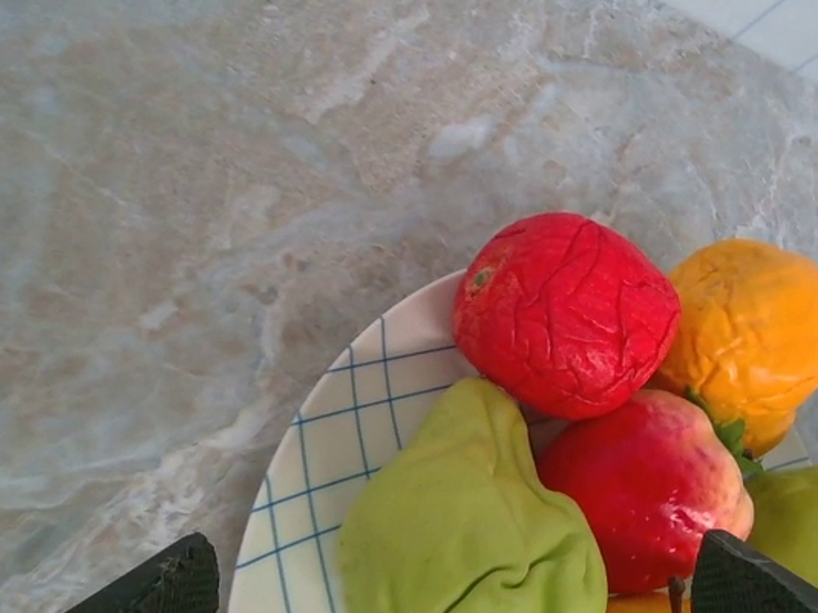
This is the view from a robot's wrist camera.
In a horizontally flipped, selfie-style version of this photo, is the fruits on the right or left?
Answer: left
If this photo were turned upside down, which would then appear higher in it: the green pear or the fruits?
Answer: the green pear
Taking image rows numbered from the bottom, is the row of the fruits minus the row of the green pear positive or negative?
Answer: positive
